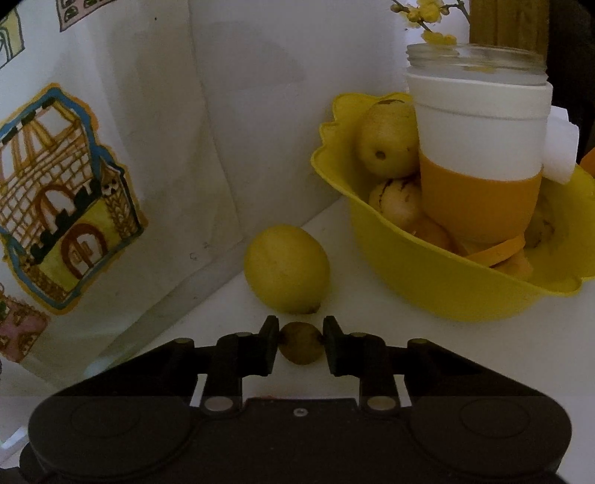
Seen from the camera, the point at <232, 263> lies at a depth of 8 in.
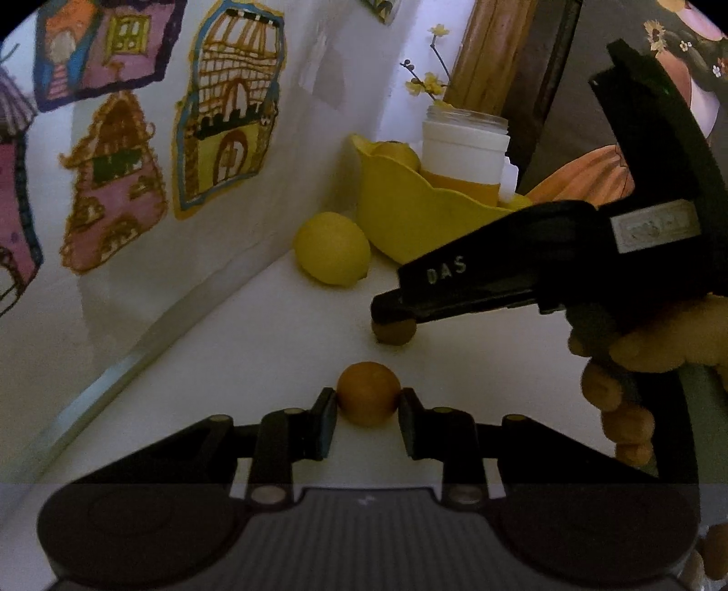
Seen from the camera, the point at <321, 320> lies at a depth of 9 in.
